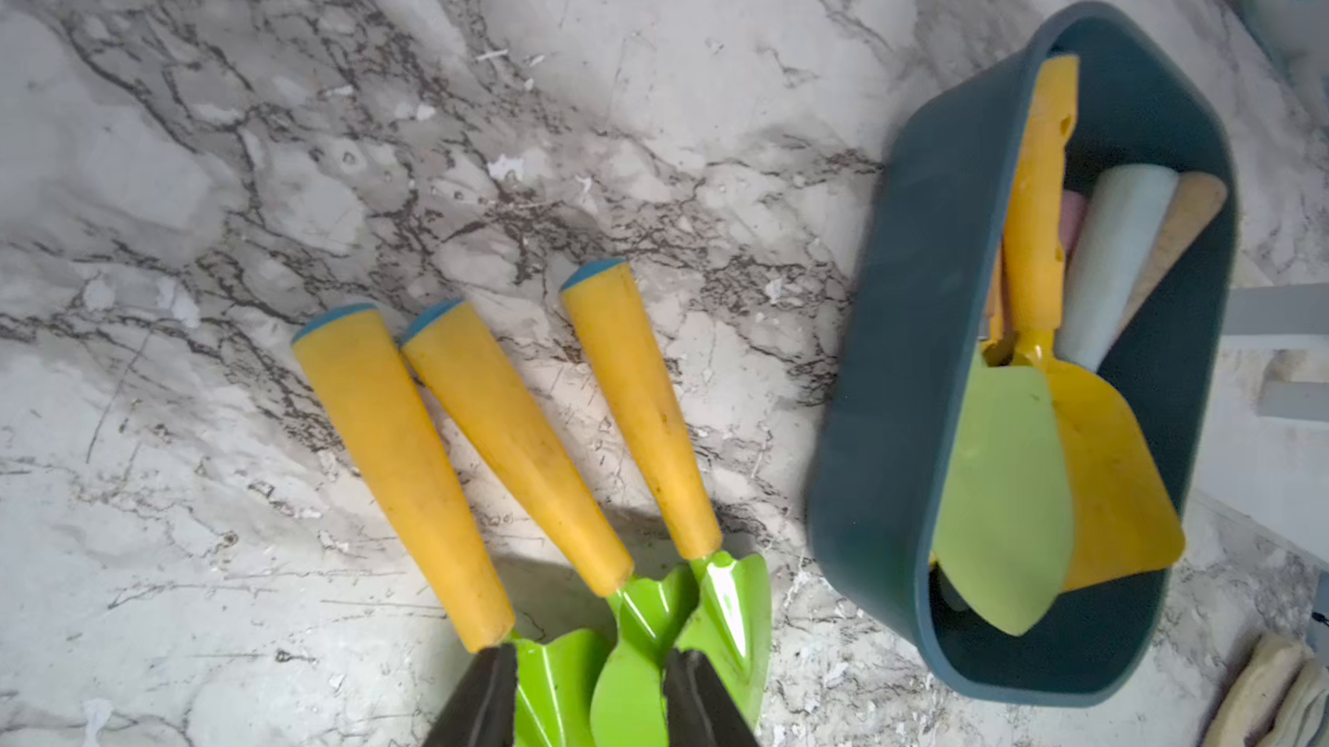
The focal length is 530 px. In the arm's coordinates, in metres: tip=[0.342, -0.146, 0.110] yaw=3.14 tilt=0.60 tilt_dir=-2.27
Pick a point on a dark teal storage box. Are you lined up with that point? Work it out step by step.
Dark teal storage box: at (887, 387)
Going straight down, the gripper lands at: (494, 548)
Offset right in the image ~ 0.149 m
Offset up in the image ~ 0.044 m
Image right, in the arm's axes = (cos(yaw), sin(yaw)) = (cos(3.14), sin(3.14)) = (-1.000, 0.002)
Image up, in the arm's axes = (-sin(yaw), cos(yaw)) = (-0.002, -1.000)
Move = offset right * image right + offset up * image up = 0.149 * (-1.000, 0.002) + 0.044 * (-0.002, -1.000) = (-0.149, -0.044) m
New position = tip + move = (0.342, -0.146) + (-0.149, -0.044) = (0.193, -0.190) m
Length of the move = sqrt((-0.149)**2 + (-0.044)**2) = 0.155 m
Lined up (within 0.02 m)? 0.155 >= 0.02, so no
